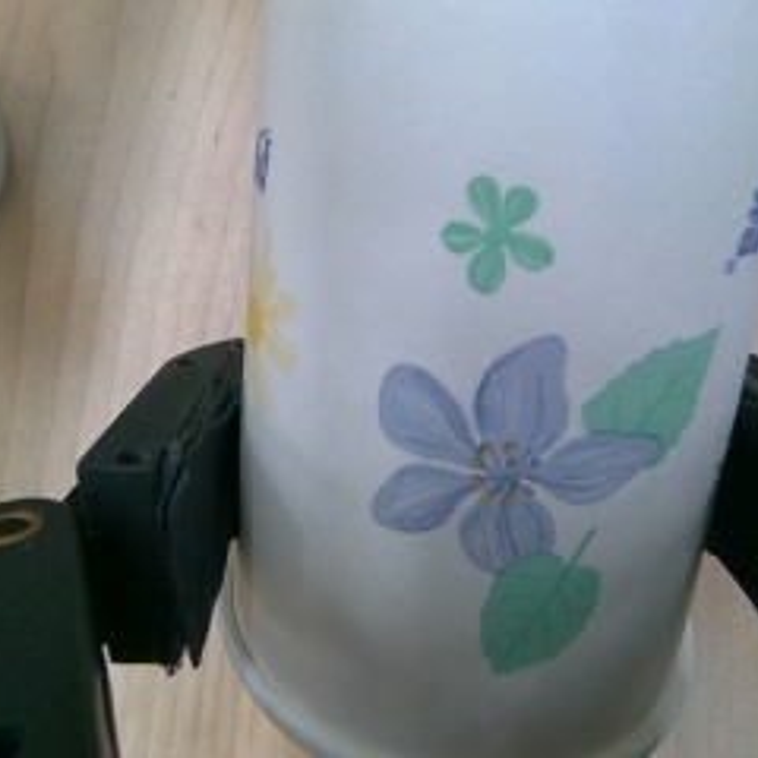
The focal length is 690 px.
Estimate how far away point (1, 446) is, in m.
0.17
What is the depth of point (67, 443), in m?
0.17
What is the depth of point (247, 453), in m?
0.08
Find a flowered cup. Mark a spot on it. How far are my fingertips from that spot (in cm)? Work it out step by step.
Where the fingertips would meet: pixel (450, 425), depth ≈ 11.4 cm
Flowered cup: pixel (522, 153), depth ≈ 5.7 cm
Ahead = object depth - fingertip depth = 5.7 - 11.4 = -5.7 cm
Right of the fingertips ≈ 0.1 cm
Down from the fingertips ≈ -2.6 cm
Straight-line distance = sqrt(ahead^2 + right^2 + down^2) = sqrt((-5.7)^2 + 0.1^2 + (-2.6)^2) = 6.3 cm
